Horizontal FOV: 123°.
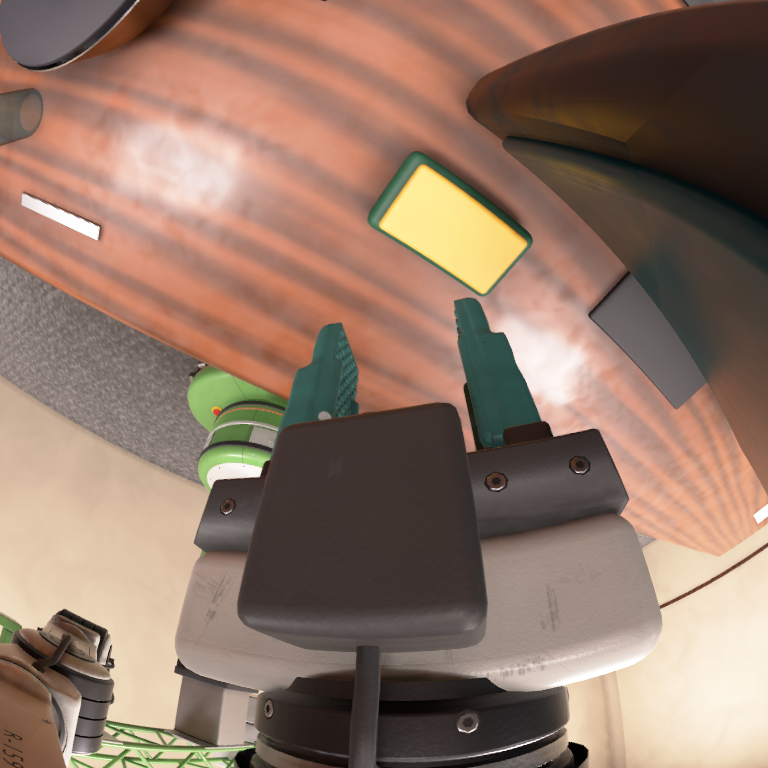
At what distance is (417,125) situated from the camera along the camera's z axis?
8.52 inches

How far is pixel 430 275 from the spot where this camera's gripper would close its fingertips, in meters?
0.165

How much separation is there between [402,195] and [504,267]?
9.6 cm

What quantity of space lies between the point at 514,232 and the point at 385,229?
9.7cm

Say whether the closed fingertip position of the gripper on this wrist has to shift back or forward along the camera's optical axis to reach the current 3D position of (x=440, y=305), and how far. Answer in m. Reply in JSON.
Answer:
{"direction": "forward", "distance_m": 0.163}

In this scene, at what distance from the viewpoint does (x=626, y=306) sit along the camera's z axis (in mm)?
299

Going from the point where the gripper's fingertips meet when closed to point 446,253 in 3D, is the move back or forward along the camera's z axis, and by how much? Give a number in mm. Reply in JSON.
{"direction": "forward", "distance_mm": 96}

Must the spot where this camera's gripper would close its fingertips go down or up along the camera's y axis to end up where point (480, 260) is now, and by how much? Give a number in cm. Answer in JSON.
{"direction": "up", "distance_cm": 7.3}

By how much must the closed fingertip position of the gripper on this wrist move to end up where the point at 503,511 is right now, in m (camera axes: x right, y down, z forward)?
(0.014, 0.044, -0.096)

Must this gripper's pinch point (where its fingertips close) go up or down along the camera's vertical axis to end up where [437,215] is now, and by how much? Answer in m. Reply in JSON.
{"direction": "up", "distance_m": 0.099}

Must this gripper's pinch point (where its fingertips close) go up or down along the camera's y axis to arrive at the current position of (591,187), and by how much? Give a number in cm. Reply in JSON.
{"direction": "up", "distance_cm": 5.5}

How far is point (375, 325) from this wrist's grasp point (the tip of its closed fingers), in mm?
183

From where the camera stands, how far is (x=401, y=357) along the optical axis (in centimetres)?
36.0

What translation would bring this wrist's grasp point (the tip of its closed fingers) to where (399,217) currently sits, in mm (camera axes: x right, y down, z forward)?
(3, -98, 79)

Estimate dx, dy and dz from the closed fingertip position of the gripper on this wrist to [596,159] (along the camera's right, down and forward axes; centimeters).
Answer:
(6.3, -5.5, -6.8)

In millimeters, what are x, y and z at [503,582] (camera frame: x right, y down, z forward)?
(20, 33, 50)

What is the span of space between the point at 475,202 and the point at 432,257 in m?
0.053

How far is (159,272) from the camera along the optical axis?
11.57 inches

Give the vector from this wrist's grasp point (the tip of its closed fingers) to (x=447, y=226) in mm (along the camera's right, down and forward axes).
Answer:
(37, -93, 82)

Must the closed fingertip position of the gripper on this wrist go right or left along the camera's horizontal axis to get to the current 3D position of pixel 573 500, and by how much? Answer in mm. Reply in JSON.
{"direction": "right", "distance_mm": 27}
